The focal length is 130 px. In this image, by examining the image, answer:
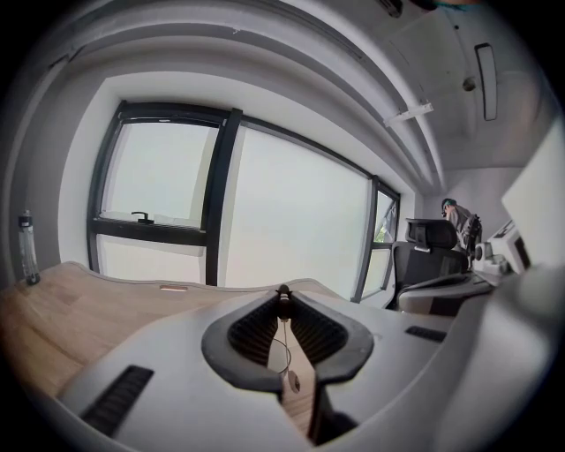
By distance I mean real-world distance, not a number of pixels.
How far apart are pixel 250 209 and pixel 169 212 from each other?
55.6 centimetres

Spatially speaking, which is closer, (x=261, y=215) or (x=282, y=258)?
(x=261, y=215)

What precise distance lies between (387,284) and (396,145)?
2.18 meters

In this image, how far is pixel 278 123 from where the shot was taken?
886 millimetres

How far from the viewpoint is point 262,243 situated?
0.99 metres

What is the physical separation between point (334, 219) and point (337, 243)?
25.7 centimetres

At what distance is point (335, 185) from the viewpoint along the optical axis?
126.4cm

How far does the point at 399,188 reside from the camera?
1619 mm

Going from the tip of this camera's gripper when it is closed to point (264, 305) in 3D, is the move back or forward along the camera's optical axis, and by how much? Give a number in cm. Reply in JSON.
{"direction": "back", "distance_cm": 3.1}

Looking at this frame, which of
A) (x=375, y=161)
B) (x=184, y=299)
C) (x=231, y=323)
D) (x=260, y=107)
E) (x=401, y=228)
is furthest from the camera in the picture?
(x=401, y=228)

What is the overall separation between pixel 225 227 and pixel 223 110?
844 mm

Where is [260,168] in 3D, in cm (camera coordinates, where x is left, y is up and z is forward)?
(16.3, 42.8, 94.9)

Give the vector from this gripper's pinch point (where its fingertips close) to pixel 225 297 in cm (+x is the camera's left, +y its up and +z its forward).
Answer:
(22.6, -22.2, 34.1)

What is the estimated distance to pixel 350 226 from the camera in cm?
139.9

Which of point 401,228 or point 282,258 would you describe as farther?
point 401,228

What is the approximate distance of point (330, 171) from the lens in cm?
122.6

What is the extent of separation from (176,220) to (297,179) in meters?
0.95

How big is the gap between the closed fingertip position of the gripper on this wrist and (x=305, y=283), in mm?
623

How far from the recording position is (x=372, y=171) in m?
1.39

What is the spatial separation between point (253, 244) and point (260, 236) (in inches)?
3.11

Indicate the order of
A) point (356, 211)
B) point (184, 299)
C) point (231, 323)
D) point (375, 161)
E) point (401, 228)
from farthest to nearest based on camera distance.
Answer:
point (401, 228) > point (356, 211) > point (375, 161) > point (184, 299) > point (231, 323)

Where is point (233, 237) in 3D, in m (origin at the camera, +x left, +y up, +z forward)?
(0.346, -0.084, 0.905)

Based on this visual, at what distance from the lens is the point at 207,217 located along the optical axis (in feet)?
2.45

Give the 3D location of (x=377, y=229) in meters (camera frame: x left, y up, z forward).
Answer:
(-1.434, -0.061, 1.775)

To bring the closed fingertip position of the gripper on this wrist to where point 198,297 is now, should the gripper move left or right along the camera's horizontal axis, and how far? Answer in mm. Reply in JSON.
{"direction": "left", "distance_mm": 321}

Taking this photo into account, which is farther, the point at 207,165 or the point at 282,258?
the point at 282,258

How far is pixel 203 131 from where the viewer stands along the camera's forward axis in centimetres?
73.7
